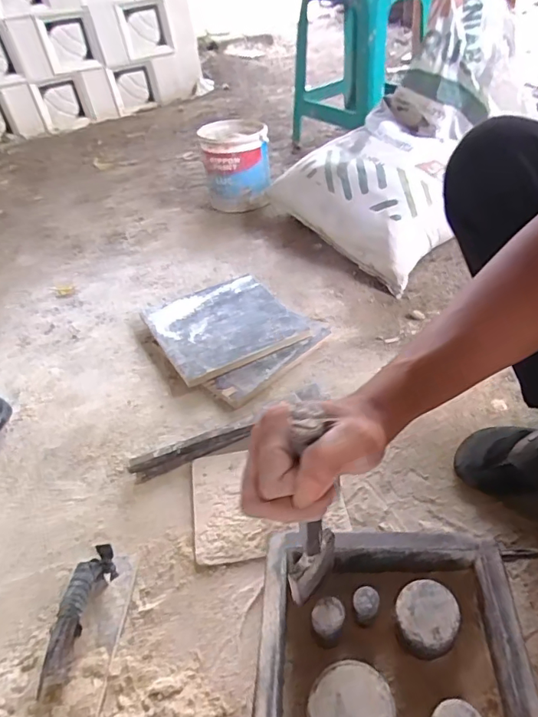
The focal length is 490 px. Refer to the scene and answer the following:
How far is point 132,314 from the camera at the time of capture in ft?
3.357

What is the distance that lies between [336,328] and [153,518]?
479mm

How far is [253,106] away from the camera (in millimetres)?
1955

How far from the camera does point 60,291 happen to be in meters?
1.103

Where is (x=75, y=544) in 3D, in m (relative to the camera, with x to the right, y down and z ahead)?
(-0.256, 0.247, 0.673)

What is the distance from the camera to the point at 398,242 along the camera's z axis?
37.83 inches

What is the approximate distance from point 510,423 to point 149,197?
1.158m

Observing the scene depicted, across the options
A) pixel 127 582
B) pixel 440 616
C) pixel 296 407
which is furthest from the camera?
pixel 127 582

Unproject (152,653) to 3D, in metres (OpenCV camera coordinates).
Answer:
(-0.131, 0.334, 0.566)

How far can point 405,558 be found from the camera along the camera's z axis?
1.678 feet

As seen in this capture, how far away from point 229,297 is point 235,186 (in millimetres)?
444

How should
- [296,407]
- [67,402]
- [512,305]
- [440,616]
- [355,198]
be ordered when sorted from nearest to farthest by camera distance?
[296,407] < [512,305] < [440,616] < [67,402] < [355,198]

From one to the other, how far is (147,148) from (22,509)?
1.390 m

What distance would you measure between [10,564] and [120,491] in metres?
0.157

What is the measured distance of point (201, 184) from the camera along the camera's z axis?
150.5cm

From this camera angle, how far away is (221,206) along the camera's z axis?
1337 mm

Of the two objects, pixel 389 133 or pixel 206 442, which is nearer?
pixel 206 442

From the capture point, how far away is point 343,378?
2.793 ft

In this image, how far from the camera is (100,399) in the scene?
0.849m

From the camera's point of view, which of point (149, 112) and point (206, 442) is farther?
point (149, 112)

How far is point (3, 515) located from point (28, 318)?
449 millimetres

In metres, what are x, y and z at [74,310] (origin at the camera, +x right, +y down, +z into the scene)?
(-0.399, -0.098, 1.052)

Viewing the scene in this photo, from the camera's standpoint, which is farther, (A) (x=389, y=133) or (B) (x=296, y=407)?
(A) (x=389, y=133)
